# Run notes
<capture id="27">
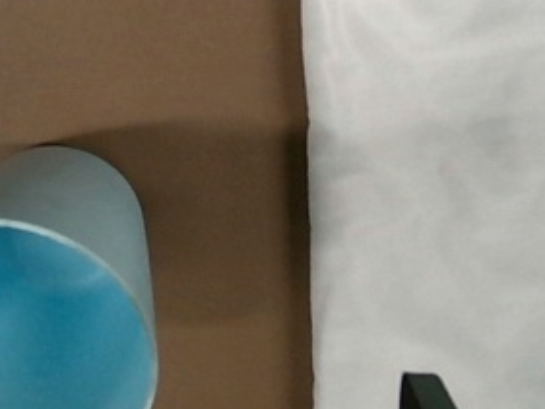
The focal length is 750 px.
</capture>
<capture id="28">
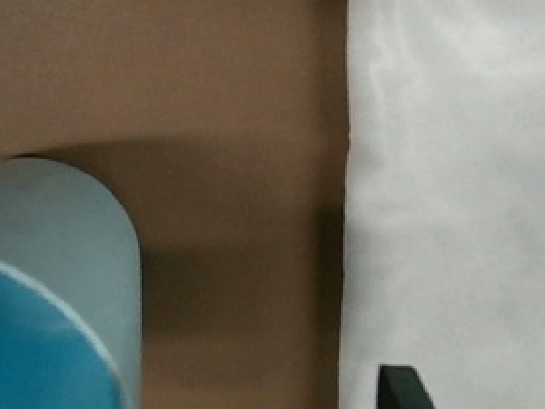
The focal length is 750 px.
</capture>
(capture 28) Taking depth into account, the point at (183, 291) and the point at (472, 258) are 8 cm apart.
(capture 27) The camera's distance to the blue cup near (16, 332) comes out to 24 cm.
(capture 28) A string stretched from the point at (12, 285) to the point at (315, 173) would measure 9 cm.
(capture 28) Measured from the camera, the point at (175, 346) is 22 cm away.
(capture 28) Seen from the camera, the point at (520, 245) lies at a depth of 21 cm.
